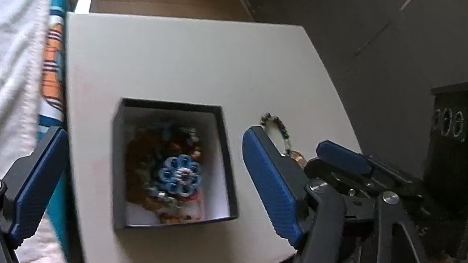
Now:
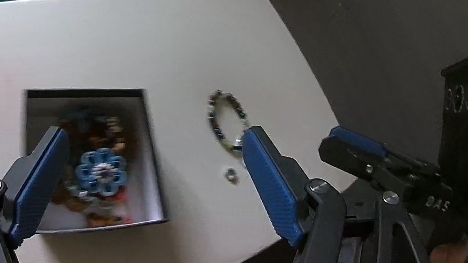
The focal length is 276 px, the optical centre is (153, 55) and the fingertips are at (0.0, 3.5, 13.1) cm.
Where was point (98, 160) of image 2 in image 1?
[180, 165]
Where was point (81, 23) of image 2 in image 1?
[152, 43]
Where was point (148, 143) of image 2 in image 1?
[220, 153]
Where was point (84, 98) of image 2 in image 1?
[169, 110]
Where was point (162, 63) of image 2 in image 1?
[221, 85]
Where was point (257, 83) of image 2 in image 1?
[299, 110]
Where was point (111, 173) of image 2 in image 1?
[190, 177]
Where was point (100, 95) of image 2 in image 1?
[182, 108]
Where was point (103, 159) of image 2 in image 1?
[183, 164]
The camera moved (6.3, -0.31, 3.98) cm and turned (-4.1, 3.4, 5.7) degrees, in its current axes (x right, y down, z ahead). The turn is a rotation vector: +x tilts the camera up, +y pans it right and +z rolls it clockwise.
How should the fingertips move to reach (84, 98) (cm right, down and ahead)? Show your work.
Same point in image 1: (169, 110)
Lens distortion: small
Without the rotation = (169, 110) rotated by (4.1, -3.4, -5.7) degrees = (157, 89)
Disparity in x = 157 - 84 = 73 px
Pixels from centre = 157 - 153 = 4 px
Depth = (focal length × move right - pixels from centre × move ahead) / disparity = (276 × 6.3 - 4 × 3.98) / 73 = (1738.8 - 15.92) / 73 = 1722.88 / 73 = 23.6 cm
Right of the camera ≈ -6.1 cm
Down from the camera ≈ 3.7 cm
Offset = (right, down, depth) - fingertips = (-6.1, 3.7, 23.6) - (0.0, 3.5, 13.1) = (-6.1, 0.2, 10.5) cm
Between the fingers? no
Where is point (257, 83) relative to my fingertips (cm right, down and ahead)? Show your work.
Same point in image 1: (299, 110)
Lens distortion: too large to triangulate
Depth ≈ 35.0 cm
Right of the camera ≈ 13.9 cm
Down from the camera ≈ 3.7 cm
Offset = (right, down, depth) - fingertips = (13.9, 3.7, 35.0) - (0.0, 3.5, 13.1) = (13.9, 0.2, 21.9) cm
Between the fingers? no
